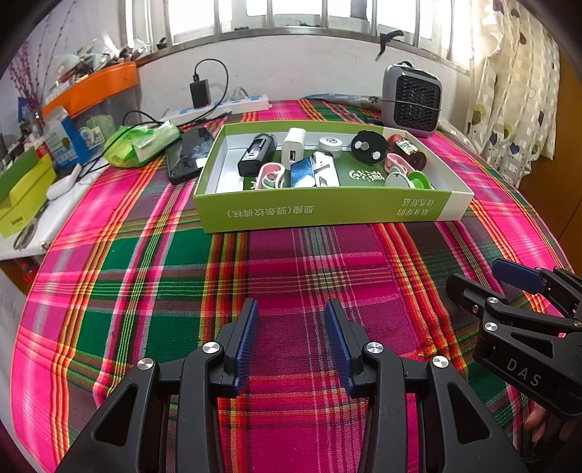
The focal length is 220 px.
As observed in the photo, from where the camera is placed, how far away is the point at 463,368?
3.62 inches

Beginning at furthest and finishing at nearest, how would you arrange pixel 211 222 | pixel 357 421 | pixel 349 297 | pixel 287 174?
pixel 287 174, pixel 211 222, pixel 349 297, pixel 357 421

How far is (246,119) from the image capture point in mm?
368

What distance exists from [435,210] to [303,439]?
0.196 meters

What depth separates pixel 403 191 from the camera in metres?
0.147

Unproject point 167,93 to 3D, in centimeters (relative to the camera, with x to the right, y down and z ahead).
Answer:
(-34.8, -43.5, 45.0)

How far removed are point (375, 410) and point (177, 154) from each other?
331 mm

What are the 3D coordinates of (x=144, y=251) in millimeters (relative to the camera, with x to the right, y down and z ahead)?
(-123, 4, 161)

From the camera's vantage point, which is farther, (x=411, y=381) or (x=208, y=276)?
(x=208, y=276)

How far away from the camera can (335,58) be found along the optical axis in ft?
1.402

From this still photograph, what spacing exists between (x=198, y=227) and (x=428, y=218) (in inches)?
7.96

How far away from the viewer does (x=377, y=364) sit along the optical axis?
68 millimetres

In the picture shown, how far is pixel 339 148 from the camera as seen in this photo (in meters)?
0.229

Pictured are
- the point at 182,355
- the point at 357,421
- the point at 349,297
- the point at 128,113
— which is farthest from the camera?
the point at 128,113

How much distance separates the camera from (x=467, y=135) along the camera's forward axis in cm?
46.2

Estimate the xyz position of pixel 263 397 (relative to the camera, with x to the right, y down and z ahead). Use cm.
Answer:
(-1.4, 7.6, 9.4)

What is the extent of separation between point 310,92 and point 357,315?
1.953 feet

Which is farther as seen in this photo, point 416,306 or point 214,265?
point 214,265

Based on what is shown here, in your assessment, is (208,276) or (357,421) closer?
(357,421)

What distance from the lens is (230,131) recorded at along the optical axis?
23.4 centimetres

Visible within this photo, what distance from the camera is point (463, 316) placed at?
116 mm

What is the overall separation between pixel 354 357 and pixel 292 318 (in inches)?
2.25

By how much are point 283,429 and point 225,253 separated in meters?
0.122
